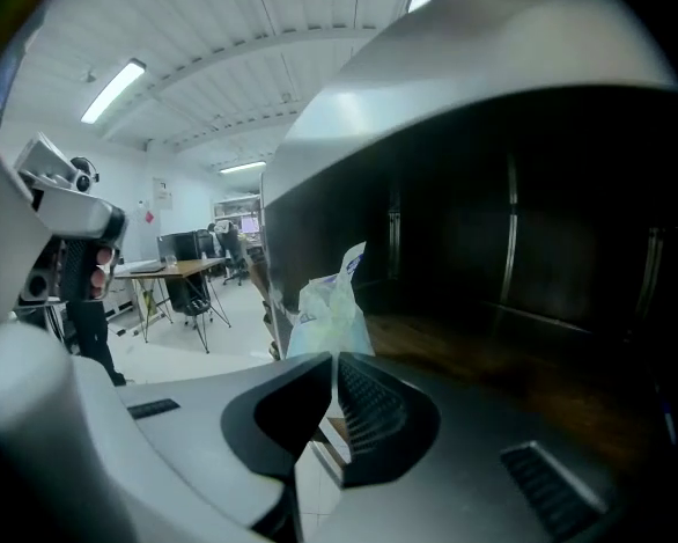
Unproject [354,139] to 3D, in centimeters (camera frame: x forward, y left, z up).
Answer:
(9.5, -1.0, 8.4)

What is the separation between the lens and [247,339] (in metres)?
1.42

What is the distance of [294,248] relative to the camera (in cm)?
39.4

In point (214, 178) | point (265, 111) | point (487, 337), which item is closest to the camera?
point (487, 337)

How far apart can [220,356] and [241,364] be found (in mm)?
225

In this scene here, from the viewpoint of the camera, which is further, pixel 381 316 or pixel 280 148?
pixel 381 316

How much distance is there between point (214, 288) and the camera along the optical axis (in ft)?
8.58

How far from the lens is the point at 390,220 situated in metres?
0.55

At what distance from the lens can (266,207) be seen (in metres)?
0.33

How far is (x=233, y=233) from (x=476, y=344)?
138.93 inches

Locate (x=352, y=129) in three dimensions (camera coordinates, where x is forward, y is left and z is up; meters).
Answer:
(0.094, -0.008, 0.092)

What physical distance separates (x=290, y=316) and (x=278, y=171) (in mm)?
281

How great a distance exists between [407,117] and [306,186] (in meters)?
0.15

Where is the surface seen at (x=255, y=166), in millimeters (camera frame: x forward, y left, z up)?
(3158, 1797, 2231)

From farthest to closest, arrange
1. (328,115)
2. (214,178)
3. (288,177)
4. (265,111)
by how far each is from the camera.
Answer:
(214,178), (265,111), (288,177), (328,115)

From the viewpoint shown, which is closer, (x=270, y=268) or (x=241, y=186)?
(x=270, y=268)

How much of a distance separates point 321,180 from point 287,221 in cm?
22.5

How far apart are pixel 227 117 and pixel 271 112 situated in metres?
0.70

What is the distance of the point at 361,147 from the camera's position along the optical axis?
0.09 meters

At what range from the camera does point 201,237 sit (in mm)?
2657

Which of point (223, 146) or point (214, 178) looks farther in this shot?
point (214, 178)

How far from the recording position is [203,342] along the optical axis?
1198 mm

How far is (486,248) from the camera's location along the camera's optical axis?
1.097 feet
